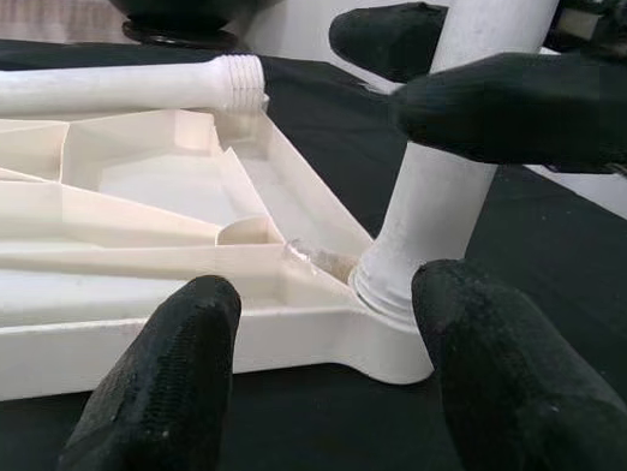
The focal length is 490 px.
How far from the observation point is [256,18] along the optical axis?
112.6cm

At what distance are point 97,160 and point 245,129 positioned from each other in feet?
0.44

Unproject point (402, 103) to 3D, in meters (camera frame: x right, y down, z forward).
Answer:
(0.024, -0.036, 0.140)

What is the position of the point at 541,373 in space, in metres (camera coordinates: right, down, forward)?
(0.029, 0.018, 0.065)

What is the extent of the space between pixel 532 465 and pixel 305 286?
0.604ft

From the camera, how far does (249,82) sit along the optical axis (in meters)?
0.41

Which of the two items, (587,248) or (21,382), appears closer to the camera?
(21,382)

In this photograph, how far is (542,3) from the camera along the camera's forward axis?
175 mm

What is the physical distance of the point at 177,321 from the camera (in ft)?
0.25

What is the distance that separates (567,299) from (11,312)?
1.122 feet

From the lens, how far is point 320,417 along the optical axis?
218 millimetres

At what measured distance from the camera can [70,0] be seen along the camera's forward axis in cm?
106.4

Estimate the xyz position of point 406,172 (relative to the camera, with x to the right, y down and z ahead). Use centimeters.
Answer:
(4.1, -2.8, 22.3)

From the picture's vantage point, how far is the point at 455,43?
18.8cm

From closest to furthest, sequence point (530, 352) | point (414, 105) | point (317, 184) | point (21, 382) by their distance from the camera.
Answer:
1. point (530, 352)
2. point (414, 105)
3. point (21, 382)
4. point (317, 184)

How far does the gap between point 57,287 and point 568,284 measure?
34.5 centimetres

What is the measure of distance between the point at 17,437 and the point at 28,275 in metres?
0.06

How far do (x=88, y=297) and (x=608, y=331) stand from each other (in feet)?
1.04

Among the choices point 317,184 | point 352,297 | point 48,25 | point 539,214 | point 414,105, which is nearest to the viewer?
point 414,105

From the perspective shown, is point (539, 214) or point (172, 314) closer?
point (172, 314)

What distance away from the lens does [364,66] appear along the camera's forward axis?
22.2cm

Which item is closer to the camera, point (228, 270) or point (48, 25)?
point (228, 270)

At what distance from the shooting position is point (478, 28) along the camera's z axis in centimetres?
18.1
